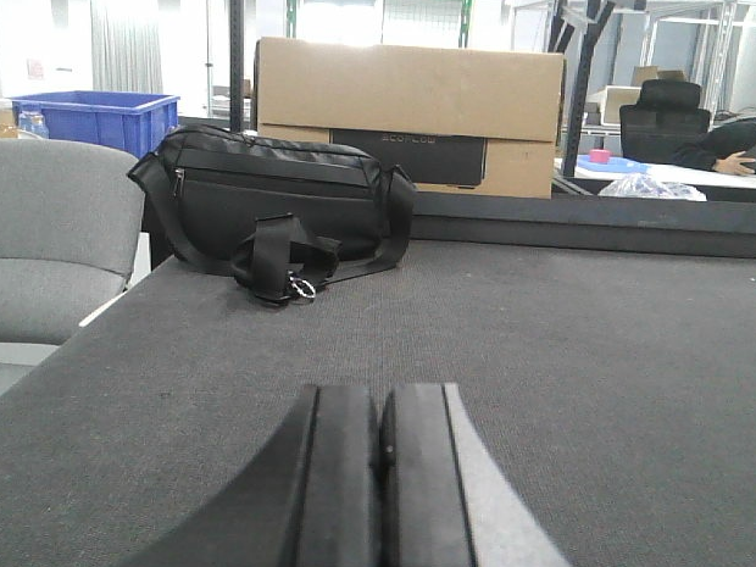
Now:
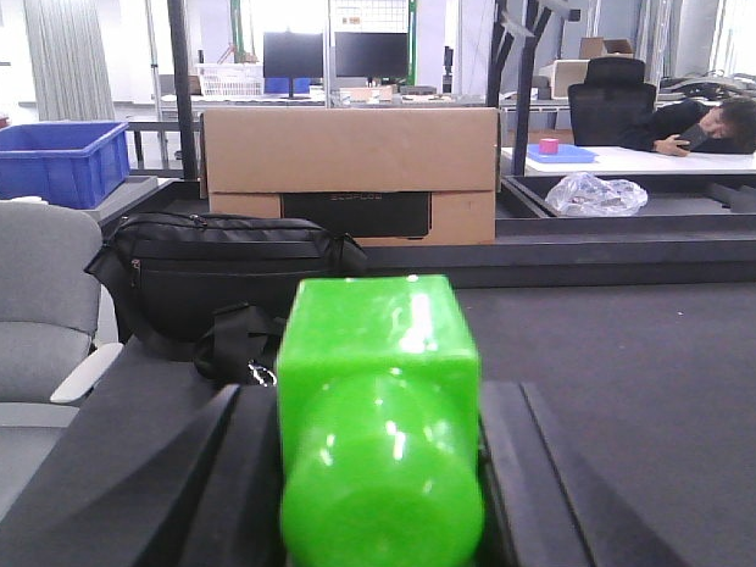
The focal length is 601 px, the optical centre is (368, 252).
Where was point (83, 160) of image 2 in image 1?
[134, 118]
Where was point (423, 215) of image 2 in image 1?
[477, 163]
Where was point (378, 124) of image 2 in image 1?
[437, 64]
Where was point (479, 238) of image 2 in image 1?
[535, 192]
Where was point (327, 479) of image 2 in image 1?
out of view
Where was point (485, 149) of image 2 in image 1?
[548, 96]
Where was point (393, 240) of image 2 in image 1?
[443, 188]
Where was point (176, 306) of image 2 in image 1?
[216, 220]
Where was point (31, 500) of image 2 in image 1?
[50, 362]
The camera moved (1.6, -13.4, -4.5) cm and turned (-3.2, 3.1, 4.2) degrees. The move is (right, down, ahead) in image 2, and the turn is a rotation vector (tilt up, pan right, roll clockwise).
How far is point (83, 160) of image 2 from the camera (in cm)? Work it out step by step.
In image 1: (134, 118)
Lens distortion: small
Corrected for the turn = (134, 118) rotated by (3.2, -3.1, -4.2) degrees = (81, 98)
Shift in y = 98 - 160 = -62 px
Pixels from centre = 98 - 252 = -154 px
Depth = (focal length * move down - pixels from centre * move ahead) / shift = (601 * (-13.4) - (-154) * (-4.5)) / (-62) = (-8053.4 - 693) / (-62) = -8746.4 / (-62) = 141.1 cm
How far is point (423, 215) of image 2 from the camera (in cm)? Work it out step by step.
In image 1: (477, 163)
Lens distortion: small
Corrected for the turn = (477, 163) rotated by (3.2, -3.1, -4.2) degrees = (437, 123)
Shift in y = 123 - 215 = -92 px
Pixels from centre = 123 - 252 = -129 px
Depth = (focal length * move down - pixels from centre * move ahead) / shift = (601 * (-13.4) - (-129) * (-4.5)) / (-92) = (-8053.4 - 580.5) / (-92) = -8633.9 / (-92) = 93.8 cm
